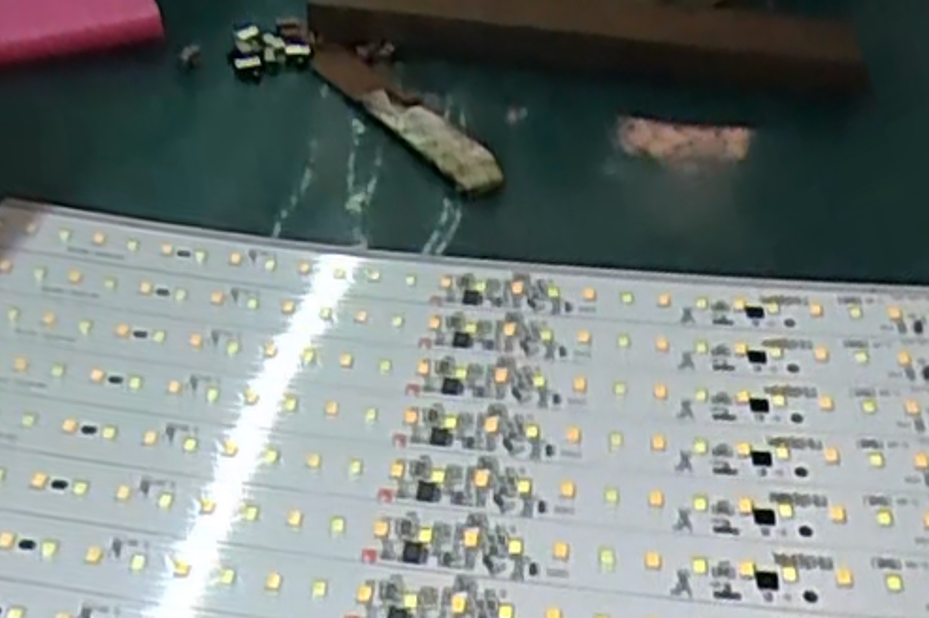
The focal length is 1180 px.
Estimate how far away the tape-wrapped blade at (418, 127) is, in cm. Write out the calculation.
Opposite edges: (318, 43), (497, 187)
True size ≈ 7.6 cm
Size in the image = √((497 - 318)² + (187 - 43)²) = 230 px
Distance = focal length · true size / size in the image = 1180 · 7.6 / 230 = 39.0 cm
